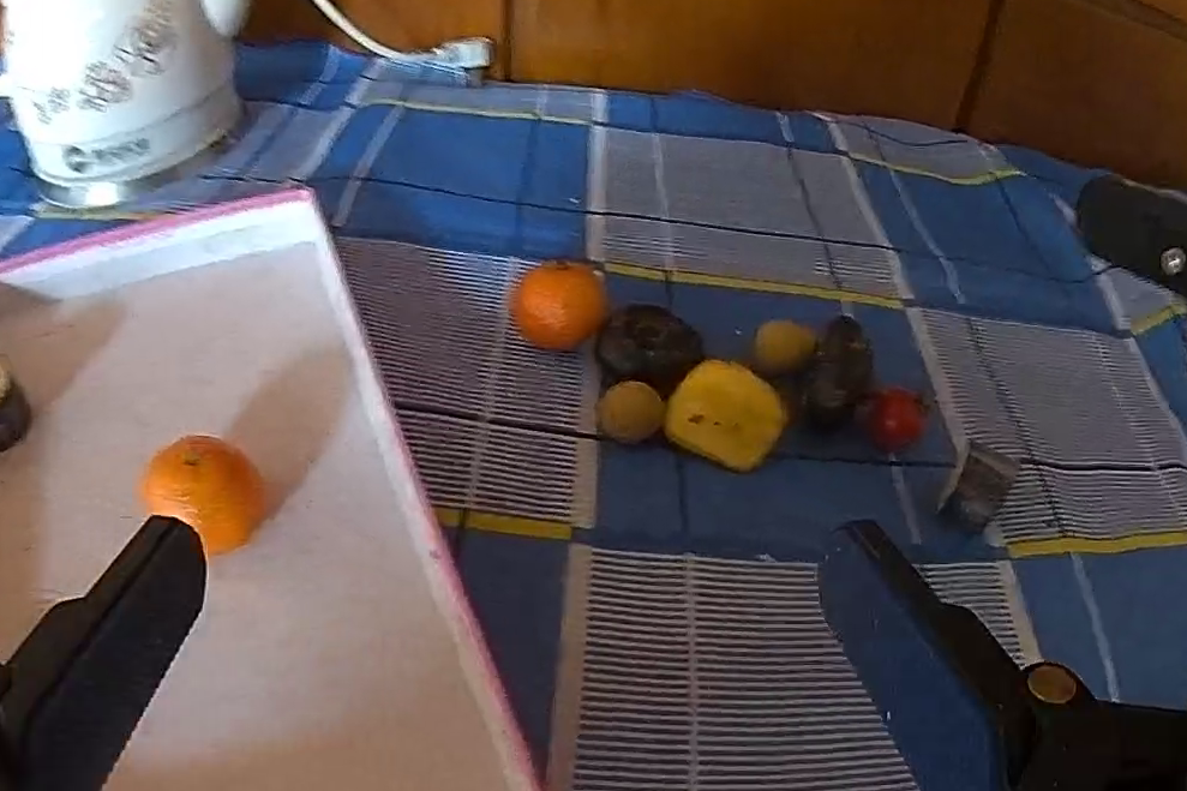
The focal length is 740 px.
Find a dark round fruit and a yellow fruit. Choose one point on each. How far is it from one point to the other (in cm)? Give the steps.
Dark round fruit: at (646, 342), depth ≈ 29.6 cm
Yellow fruit: at (726, 413), depth ≈ 27.3 cm
Offset across the image ≈ 3.8 cm
Depth offset = 29.6 − 27.3 = 2.3 cm
Straight-line distance = √(offset across the image² + depth offset²) = √(3.8² + 2.3²) = 4.4 cm
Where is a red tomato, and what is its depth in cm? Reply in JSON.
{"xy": [899, 413], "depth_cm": 27.5}
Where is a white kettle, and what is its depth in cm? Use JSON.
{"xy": [119, 18], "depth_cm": 35.0}
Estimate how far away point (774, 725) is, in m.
0.193
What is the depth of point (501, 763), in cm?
18.1
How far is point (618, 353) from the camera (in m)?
0.296
